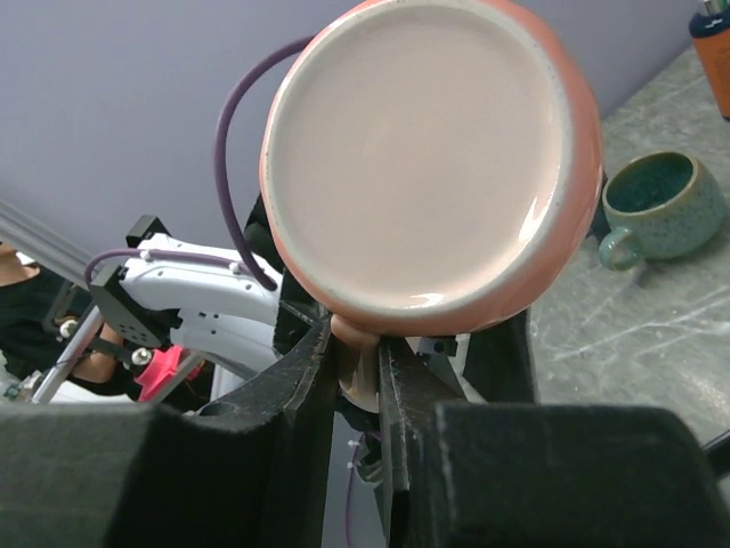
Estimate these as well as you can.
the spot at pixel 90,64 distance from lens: 595 mm
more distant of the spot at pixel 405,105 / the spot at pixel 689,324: The spot at pixel 689,324
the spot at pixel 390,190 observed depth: 94 mm
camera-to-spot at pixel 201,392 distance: 1394 mm
